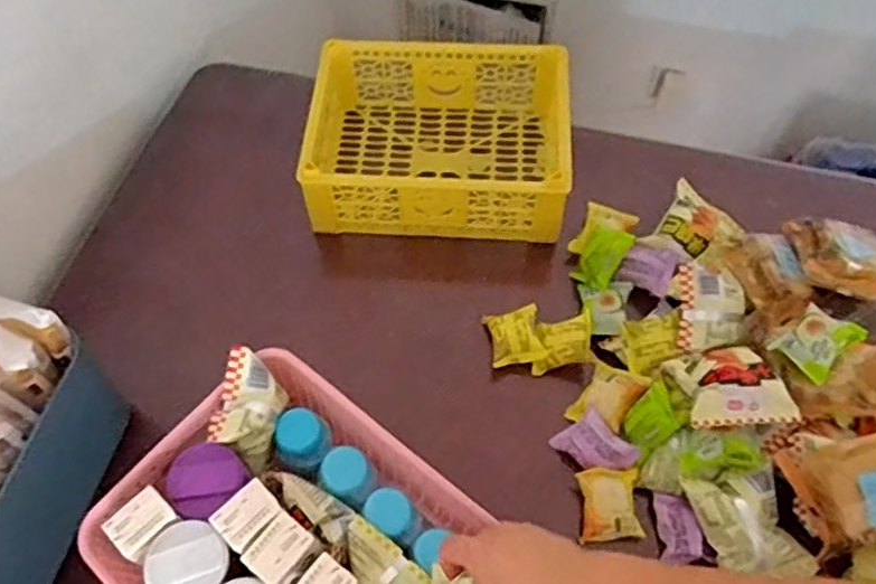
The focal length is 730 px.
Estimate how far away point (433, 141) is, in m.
0.83
